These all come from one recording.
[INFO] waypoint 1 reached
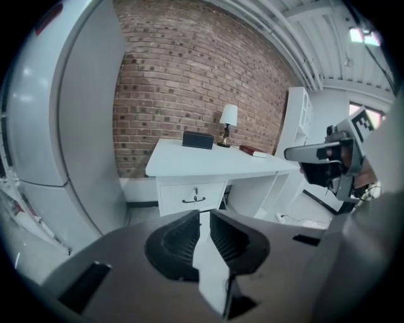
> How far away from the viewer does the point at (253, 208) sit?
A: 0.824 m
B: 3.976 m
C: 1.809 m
A
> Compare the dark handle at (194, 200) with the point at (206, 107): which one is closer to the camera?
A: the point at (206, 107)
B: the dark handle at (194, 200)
B
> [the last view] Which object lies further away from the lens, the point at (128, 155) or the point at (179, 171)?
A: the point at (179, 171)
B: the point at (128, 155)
B
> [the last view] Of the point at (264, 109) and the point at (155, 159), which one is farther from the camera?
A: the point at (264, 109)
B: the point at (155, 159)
A
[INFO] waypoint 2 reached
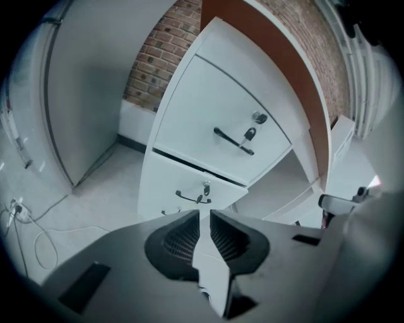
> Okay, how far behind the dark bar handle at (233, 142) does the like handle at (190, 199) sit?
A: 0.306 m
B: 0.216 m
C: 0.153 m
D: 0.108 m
D
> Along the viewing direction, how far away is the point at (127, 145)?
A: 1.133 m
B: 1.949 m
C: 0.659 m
C
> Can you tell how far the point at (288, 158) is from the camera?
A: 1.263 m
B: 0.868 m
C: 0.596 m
C
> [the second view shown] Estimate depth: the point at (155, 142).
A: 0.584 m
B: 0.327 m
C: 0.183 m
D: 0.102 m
C
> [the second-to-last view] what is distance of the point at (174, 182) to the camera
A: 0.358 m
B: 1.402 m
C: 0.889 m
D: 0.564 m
A
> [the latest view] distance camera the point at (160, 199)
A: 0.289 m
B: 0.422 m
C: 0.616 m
A
